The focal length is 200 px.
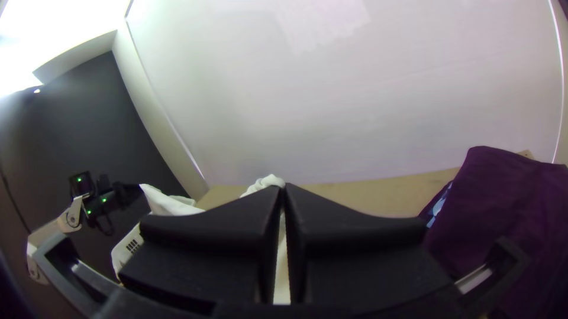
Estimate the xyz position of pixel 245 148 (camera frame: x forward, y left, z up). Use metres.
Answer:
(0.871, 0.170, -0.057)

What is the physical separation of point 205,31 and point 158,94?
2.128ft

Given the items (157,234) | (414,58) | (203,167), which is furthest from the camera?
(203,167)

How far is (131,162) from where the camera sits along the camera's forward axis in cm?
133.0

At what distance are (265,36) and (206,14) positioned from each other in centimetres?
28.2

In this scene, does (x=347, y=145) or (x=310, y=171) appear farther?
(x=310, y=171)

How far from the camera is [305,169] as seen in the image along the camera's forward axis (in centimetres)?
75.7

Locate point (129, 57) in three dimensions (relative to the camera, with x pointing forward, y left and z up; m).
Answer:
(1.093, 1.140, 0.576)

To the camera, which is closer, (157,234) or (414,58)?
(157,234)

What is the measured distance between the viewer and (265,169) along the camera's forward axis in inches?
34.25

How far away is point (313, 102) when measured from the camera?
1.984ft

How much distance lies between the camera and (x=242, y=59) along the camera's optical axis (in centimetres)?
64.9

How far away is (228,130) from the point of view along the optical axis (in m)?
0.87

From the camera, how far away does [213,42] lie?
0.67m

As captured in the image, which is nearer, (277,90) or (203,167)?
(277,90)

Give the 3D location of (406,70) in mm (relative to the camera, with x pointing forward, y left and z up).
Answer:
(424, -305, 164)

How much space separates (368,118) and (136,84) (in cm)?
155.1

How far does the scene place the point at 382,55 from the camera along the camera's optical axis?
1.436ft

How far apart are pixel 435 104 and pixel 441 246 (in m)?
0.39

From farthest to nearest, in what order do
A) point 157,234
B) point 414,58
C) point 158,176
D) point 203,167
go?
point 158,176 > point 203,167 > point 414,58 > point 157,234

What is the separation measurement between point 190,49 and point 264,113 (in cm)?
44.0

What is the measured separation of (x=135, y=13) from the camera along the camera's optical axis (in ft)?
2.73

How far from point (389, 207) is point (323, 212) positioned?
42.1cm
